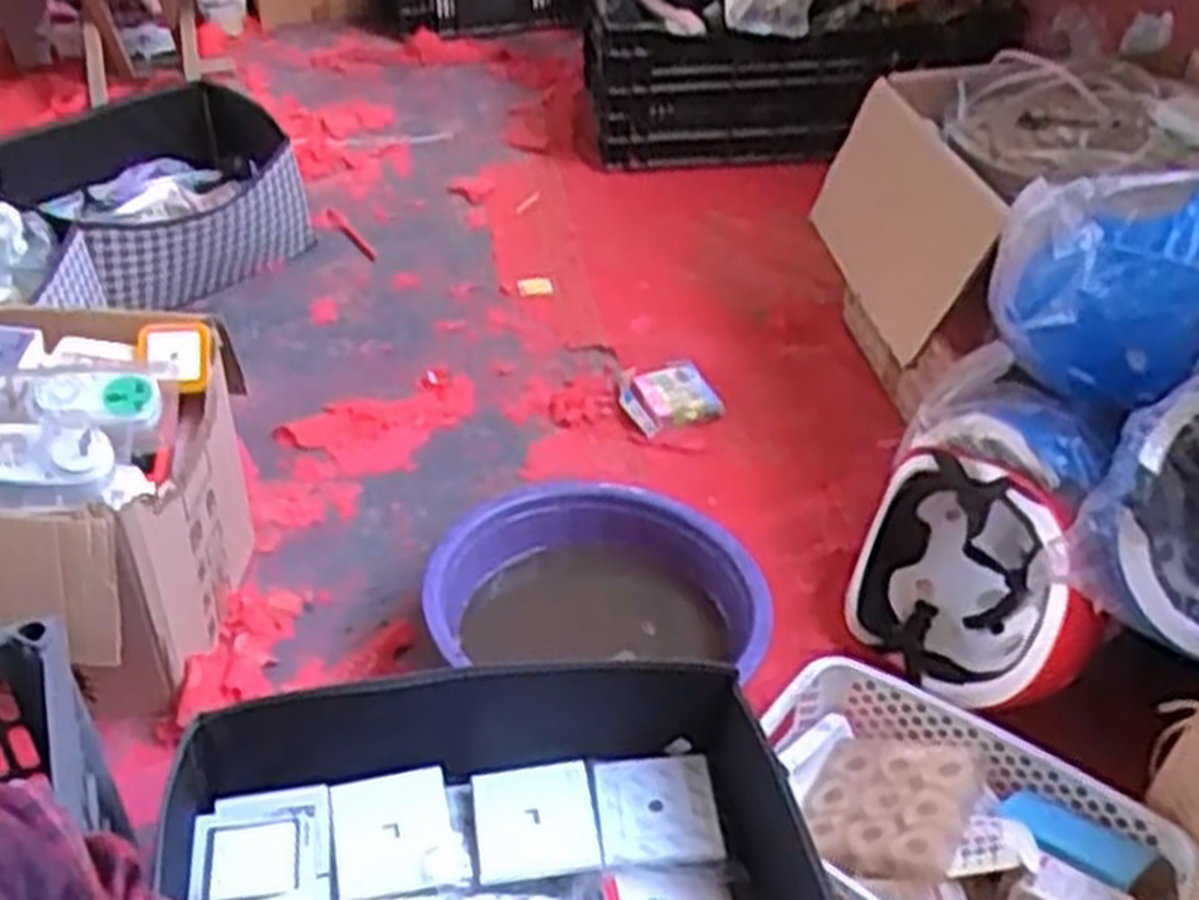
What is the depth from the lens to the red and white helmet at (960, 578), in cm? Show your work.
Opposite edges: (866, 536), (1101, 637)
Real size across the view ≈ 21.9 cm
Size in pixels = sqrt((1101 - 866)^2 + (637 - 536)^2) = 256 px
Focal length ≈ 1180 px
Depth = focal length * real size / size in pixels = 1180 * 21.9 / 256 = 100.9 cm
